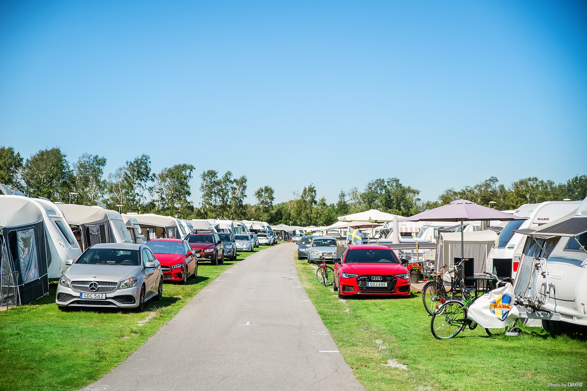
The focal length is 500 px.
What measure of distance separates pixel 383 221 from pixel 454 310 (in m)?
21.4

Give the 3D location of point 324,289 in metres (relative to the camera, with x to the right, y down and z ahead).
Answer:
(1.06, 3.22, 17.16)

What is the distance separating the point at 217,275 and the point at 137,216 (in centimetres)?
1524

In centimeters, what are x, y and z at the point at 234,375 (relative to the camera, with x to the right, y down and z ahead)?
(-76, 230, 640)

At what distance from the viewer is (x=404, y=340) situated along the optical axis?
8.64 metres

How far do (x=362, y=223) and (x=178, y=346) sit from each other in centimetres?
2534

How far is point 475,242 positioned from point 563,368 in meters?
9.21

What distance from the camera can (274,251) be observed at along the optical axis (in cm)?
4697

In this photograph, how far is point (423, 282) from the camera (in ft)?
57.3

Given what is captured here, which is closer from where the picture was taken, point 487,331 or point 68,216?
point 487,331

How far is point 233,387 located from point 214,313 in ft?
19.5

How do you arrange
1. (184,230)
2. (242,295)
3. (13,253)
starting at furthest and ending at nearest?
(184,230) > (242,295) > (13,253)

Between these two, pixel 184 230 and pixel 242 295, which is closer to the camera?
pixel 242 295

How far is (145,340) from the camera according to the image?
8500 millimetres

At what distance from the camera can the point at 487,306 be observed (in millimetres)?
8312

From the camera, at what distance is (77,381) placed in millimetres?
6004

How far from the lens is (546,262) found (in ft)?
27.5

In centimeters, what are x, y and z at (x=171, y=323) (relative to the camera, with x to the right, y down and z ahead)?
(-250, 264, 1025)

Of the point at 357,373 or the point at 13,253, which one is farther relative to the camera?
the point at 13,253

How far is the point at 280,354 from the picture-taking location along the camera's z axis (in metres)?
7.62

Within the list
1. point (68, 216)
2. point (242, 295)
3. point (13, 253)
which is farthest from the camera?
point (68, 216)

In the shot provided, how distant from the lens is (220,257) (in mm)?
28891

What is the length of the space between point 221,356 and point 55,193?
5603 cm
